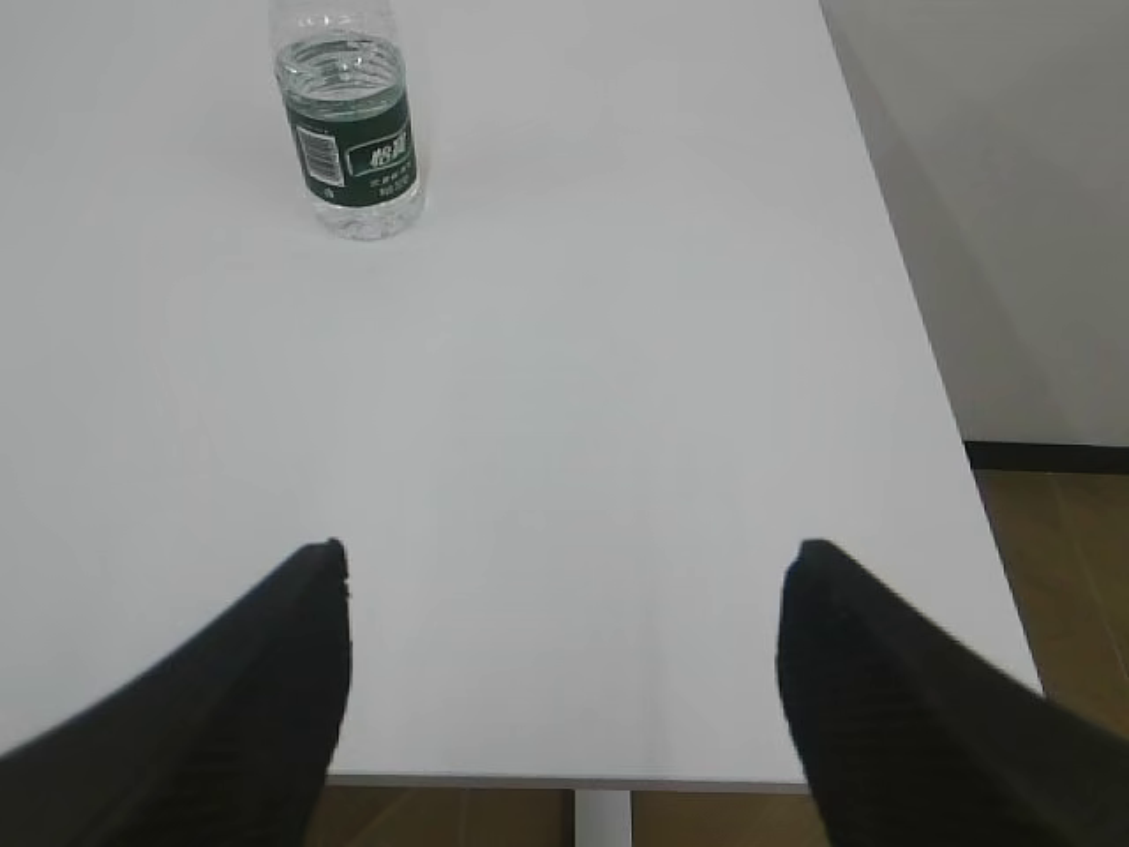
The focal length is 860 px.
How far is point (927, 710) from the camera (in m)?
0.080
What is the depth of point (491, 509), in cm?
36.9
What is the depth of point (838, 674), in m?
0.098
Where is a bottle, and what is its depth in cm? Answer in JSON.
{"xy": [348, 120], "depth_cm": 41.1}
